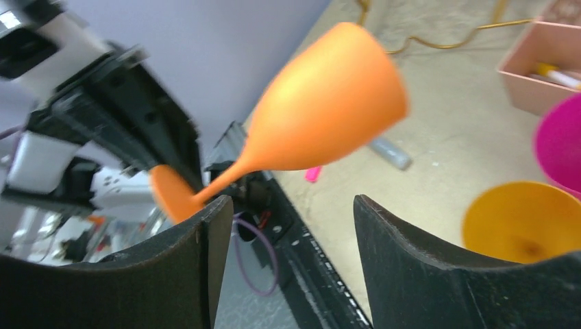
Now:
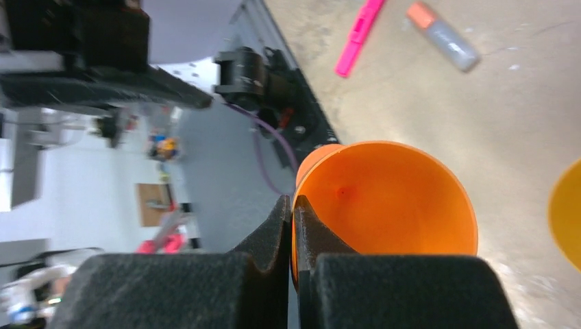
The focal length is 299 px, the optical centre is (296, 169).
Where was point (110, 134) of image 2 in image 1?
[76, 257]
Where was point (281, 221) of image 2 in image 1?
on the gripper
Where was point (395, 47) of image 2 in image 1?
[350, 157]
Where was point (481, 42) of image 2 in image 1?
[410, 149]
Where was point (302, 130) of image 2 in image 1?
[280, 229]
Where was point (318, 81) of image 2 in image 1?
[291, 187]
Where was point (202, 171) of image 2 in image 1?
hidden
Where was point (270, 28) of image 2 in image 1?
hidden
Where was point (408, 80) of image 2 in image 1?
[363, 180]
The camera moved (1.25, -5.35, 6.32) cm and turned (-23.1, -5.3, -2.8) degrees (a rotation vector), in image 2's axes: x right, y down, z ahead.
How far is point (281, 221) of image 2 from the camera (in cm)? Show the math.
Match in image 1: it moves with the camera, so can't triangulate
Depth ≈ 10.4 cm
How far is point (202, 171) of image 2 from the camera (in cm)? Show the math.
Match in image 1: hidden, so can't triangulate
Depth ≈ 79.6 cm
